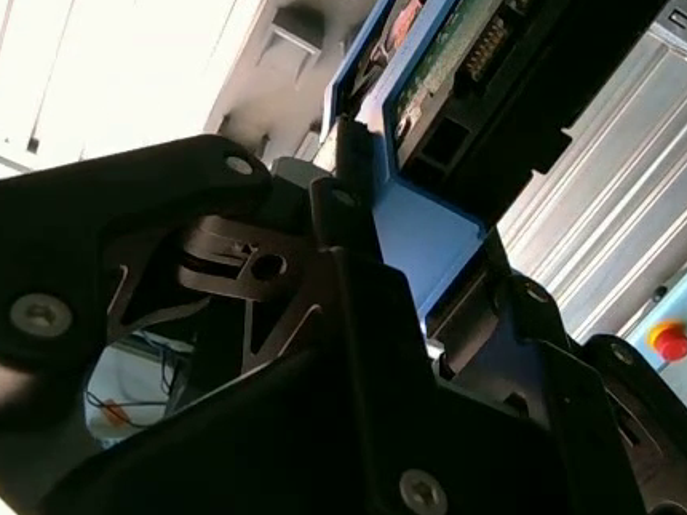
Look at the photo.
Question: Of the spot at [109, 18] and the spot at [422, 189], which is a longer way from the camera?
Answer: the spot at [109, 18]

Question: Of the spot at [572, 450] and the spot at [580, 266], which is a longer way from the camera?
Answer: the spot at [580, 266]

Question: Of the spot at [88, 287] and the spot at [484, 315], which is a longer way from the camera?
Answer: the spot at [484, 315]

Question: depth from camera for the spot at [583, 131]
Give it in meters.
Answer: 0.498m

